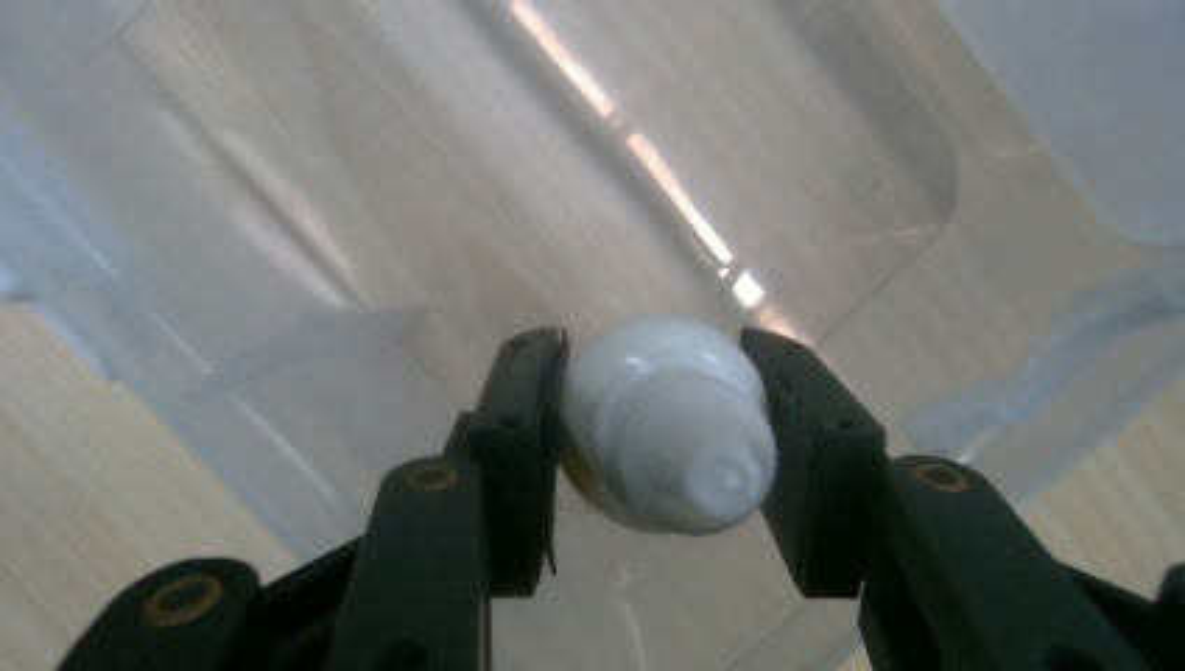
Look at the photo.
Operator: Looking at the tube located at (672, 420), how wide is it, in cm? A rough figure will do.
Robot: 3 centimetres
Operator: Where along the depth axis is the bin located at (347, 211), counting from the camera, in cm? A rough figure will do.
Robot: 19 centimetres
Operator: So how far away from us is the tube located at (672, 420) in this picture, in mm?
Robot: 75 millimetres
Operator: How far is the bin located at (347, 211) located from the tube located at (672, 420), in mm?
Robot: 151 millimetres
